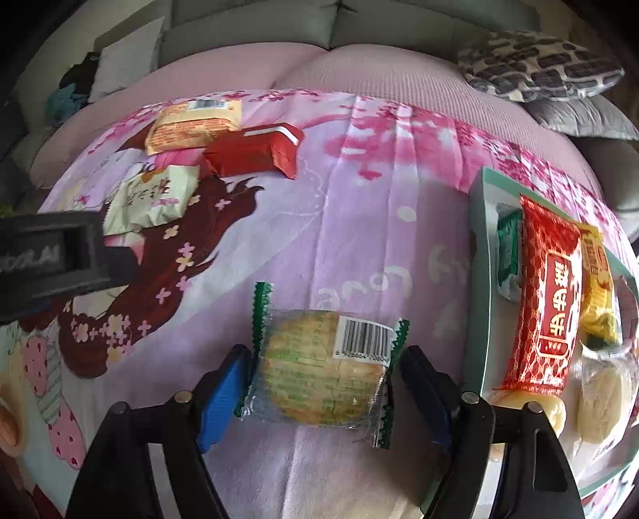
**Question:** Depth of the orange packet seen at (x=192, y=128) from the viewer? In centimetres, please.
**Answer:** 17.1 cm

**Question:** Please tell me the depth of the green packet seen at (x=156, y=196) as seen from the camera. In centimetres, please.
**Answer:** 14.5 cm

**Question:** Is it the case that the spot at (x=229, y=115) is closer to the camera than the spot at (x=214, y=409)? Write 1 for yes and 0 for no.
**Answer:** 0

**Question:** Depth reading at the teal tray seen at (x=475, y=280)? In centimetres, please.
**Answer:** 12.7 cm

**Question:** The spot at (x=438, y=88) and the spot at (x=409, y=484): which one is nearer to the camera?
**Answer:** the spot at (x=409, y=484)

**Question:** The spot at (x=240, y=282) — depth? In centimetres, please.
**Answer:** 13.5 cm

**Question:** For this photo, is the spot at (x=451, y=165) or the spot at (x=363, y=86) closer to the camera?
**Answer:** the spot at (x=451, y=165)

